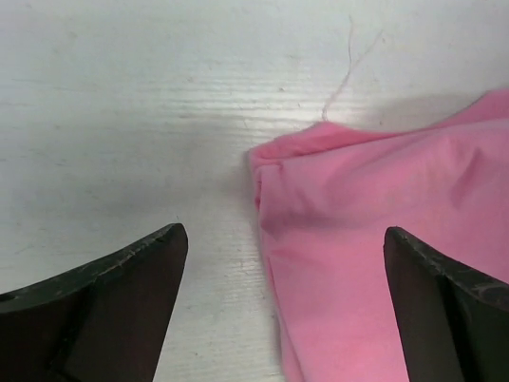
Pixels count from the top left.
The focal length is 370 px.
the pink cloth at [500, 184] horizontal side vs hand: Right.
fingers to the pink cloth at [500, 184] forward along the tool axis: 3.8 inches.
